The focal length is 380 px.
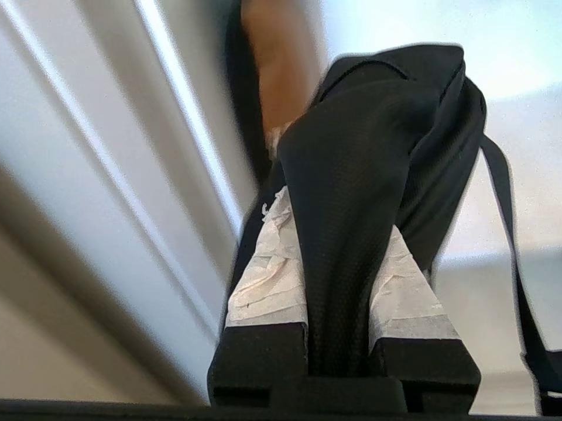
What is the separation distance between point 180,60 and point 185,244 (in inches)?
8.08

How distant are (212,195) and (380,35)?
2.066ft

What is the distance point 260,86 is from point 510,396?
0.875 metres

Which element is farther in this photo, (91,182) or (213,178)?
(213,178)

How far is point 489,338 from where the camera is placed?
37.52 inches

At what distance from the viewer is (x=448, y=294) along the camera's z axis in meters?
1.070

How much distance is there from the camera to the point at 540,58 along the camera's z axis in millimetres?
862

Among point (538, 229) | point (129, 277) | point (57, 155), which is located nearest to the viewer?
point (57, 155)

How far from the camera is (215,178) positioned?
1.688 feet

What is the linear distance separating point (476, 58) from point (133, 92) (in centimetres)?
83.0

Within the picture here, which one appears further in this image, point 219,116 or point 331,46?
point 331,46

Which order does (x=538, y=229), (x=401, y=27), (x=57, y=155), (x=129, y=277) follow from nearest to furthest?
(x=57, y=155)
(x=129, y=277)
(x=538, y=229)
(x=401, y=27)

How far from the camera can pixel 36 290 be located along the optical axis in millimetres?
358

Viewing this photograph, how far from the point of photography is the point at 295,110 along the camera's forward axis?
584 millimetres

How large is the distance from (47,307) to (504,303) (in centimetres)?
107.2

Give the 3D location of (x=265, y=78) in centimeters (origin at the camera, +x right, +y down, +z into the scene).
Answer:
(-2.1, -18.4, 53.1)

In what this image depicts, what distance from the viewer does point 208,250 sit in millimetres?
461

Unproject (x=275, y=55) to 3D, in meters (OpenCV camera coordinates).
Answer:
(-0.007, -0.207, 0.505)

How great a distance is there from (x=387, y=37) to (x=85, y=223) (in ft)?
2.561

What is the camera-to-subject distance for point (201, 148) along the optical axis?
0.489 m

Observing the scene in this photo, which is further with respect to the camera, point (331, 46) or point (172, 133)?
point (331, 46)

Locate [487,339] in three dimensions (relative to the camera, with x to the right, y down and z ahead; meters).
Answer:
(0.534, 0.333, 0.951)

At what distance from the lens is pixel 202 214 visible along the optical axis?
0.462m
